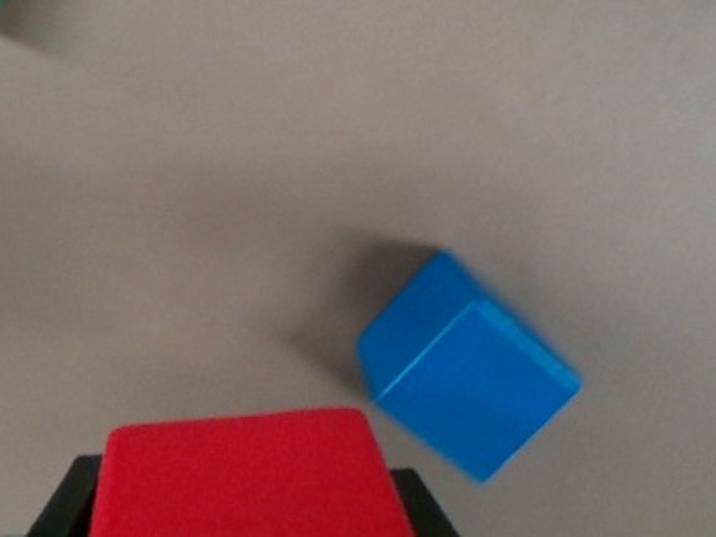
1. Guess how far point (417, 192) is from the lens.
Approx. 28.0 cm.
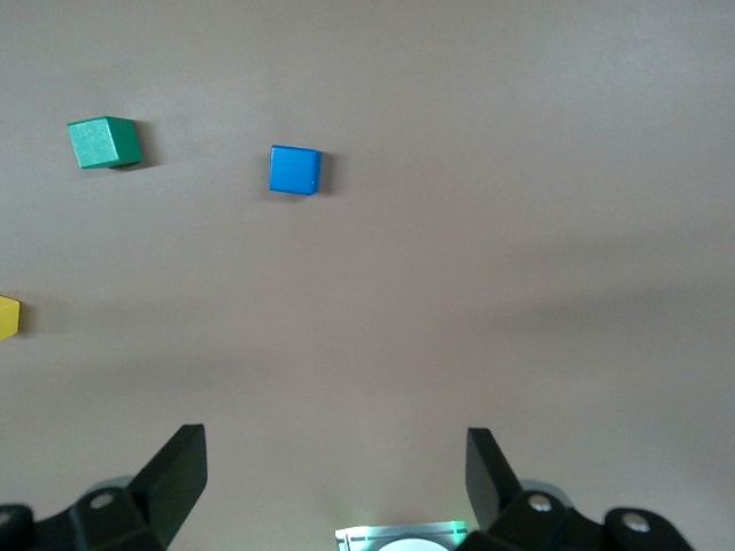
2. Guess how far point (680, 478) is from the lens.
Approx. 61.7 cm.
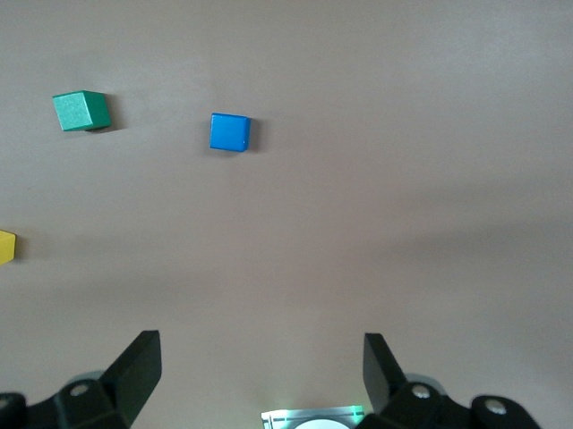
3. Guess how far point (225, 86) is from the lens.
Approx. 51.8 cm.
